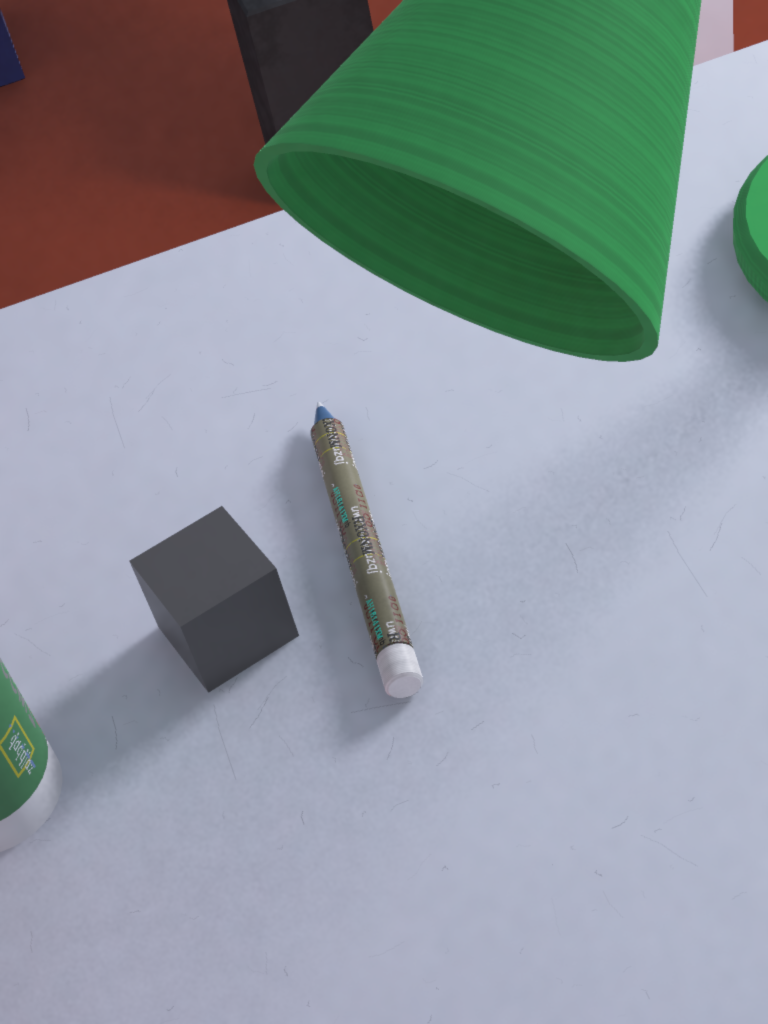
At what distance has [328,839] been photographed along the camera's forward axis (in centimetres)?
49.9

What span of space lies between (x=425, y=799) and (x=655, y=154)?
9.62 inches

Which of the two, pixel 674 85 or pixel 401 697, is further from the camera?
pixel 401 697

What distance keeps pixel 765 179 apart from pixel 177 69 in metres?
2.05

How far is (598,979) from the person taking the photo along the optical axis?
454 mm

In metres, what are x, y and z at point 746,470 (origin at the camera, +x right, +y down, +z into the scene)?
(0.128, -0.015, 0.570)

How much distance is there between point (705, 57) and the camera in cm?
186.4

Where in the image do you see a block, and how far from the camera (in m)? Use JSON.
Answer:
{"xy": [215, 598], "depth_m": 0.523}

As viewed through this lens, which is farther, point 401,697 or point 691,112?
point 691,112

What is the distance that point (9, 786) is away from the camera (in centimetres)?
50.0

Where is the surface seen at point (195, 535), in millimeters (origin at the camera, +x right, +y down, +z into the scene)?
(-63, 8, 543)

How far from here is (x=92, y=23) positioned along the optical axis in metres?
2.69

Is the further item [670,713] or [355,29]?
[355,29]

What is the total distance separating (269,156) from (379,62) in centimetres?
3.1

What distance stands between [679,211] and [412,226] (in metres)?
0.31

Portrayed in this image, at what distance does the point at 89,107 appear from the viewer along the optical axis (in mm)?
2526

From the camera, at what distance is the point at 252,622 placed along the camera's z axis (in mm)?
536

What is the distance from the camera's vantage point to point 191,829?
0.51 meters
